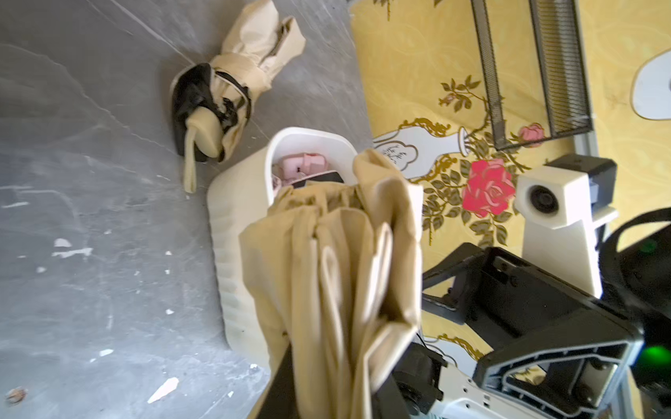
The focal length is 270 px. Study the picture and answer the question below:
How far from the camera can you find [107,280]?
0.762 feet

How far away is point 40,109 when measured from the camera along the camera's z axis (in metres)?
0.208

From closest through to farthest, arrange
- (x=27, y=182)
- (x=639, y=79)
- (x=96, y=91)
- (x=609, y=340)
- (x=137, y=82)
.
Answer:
(x=609, y=340), (x=27, y=182), (x=96, y=91), (x=137, y=82), (x=639, y=79)

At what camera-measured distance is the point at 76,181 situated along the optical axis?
22.1 cm

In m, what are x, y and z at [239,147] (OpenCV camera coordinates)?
(-0.132, -0.081, 0.360)

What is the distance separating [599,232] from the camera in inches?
7.41

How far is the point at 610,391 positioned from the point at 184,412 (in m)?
0.346

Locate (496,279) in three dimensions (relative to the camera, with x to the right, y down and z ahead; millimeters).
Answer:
(132, 53, 223)

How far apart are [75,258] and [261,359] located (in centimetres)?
18.8

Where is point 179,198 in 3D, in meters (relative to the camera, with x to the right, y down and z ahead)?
(-0.173, -0.012, 0.289)

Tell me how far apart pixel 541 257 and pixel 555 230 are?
27 millimetres

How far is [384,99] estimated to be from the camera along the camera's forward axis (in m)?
0.713

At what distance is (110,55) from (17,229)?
0.166 meters

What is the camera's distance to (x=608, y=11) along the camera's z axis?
465 millimetres

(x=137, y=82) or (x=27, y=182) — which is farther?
(x=137, y=82)

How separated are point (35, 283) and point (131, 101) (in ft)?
0.557

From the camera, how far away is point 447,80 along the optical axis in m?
0.623

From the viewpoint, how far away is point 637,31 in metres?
0.454

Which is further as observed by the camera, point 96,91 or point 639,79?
point 639,79

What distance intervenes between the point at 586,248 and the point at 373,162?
181 mm

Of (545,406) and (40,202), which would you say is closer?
(545,406)

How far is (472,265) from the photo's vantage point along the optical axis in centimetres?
22.7

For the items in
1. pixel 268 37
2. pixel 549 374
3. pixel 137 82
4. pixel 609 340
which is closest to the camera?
pixel 609 340
